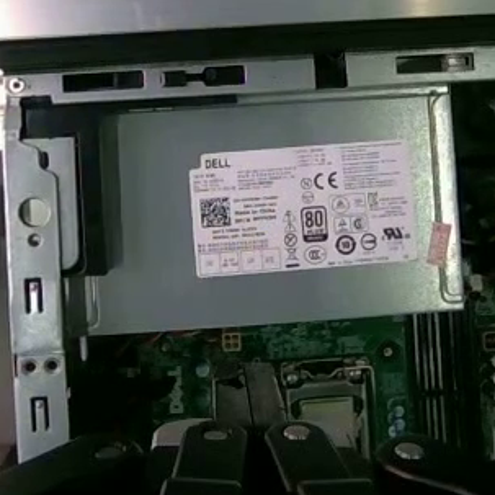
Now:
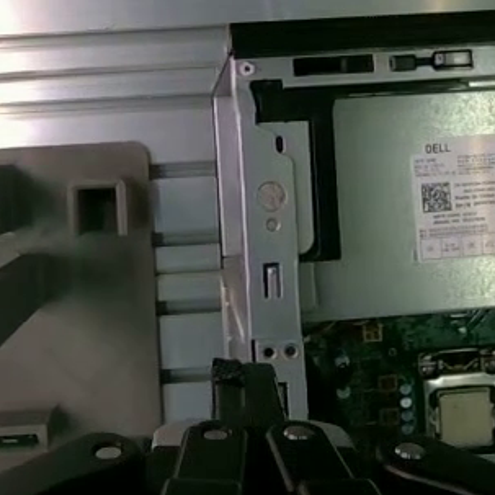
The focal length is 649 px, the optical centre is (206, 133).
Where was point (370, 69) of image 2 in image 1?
[140, 85]
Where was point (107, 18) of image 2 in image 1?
out of view
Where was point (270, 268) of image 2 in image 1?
[32, 283]
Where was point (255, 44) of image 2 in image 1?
[22, 61]
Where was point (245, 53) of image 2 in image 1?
[14, 69]
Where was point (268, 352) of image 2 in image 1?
[30, 366]
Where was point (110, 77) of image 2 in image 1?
out of view
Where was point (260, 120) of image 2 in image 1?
[24, 136]
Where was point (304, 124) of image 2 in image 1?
[70, 141]
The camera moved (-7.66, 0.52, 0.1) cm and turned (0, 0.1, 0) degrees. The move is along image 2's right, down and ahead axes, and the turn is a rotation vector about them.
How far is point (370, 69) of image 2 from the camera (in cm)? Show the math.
Match in image 1: (140, 85)
Lens distortion: small
With the camera's turn undone = (140, 85) rotated by (0, -0.1, 0) degrees = (139, 85)
Disparity in x = 139 - 370 = -231 px
Pixels from centre = 139 - 206 = -67 px
Depth = (focal length * move right - pixels from centre * move ahead) / disparity = (649 * (-7.66) - (-67) * 0.1) / (-231) = (-4971.34 - (-6.7)) / (-231) = -4964.64 / (-231) = 21.5 cm
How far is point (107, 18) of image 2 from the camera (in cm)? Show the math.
Match in image 1: out of view, so can't triangulate
Depth ≈ 38.1 cm
